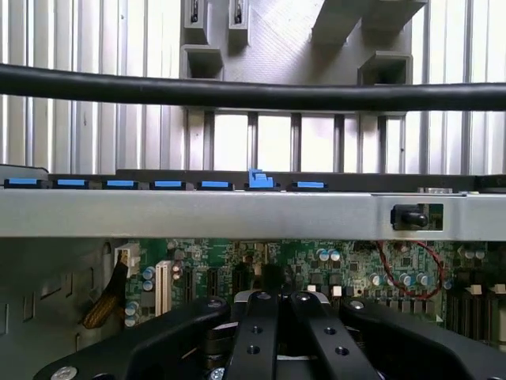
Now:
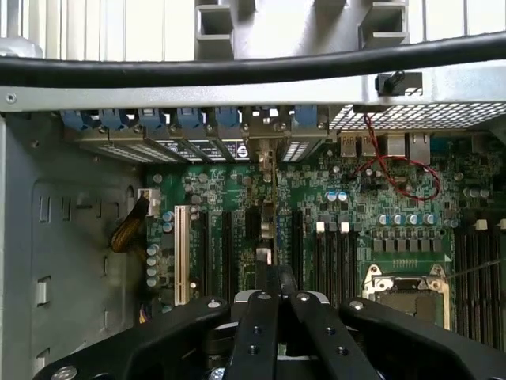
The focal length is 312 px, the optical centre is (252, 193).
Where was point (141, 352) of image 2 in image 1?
on the gripper
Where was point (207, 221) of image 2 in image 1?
[191, 280]
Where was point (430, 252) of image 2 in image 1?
[422, 313]
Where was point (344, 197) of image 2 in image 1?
[337, 257]
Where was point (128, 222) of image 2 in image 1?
[104, 301]
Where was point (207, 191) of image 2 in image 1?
[191, 245]
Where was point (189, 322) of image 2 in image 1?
on the gripper
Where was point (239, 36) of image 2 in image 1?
[229, 72]
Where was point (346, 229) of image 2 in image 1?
[338, 294]
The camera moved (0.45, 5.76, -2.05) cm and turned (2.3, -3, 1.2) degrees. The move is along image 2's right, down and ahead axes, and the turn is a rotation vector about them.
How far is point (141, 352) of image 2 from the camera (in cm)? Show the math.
Same point in image 1: it moves with the camera, so can't triangulate
Depth ≈ 8.1 cm
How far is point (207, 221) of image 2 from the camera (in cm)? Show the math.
Same point in image 1: (191, 280)
Lens distortion: small
Without the rotation = (191, 280) rotated by (-2.3, 3, -1.2) degrees = (209, 294)
Parallax in y = 294 - 221 = 73 px
Pixels from centre = 294 - 193 = 101 px
Depth = (focal length · move down - pixels from centre · move ahead) / parallax = (312 · 5.76 - 101 · (-2.05)) / 73 = (1797.12 - (-207.05)) / 73 = 2004.17 / 73 = 27.5 cm
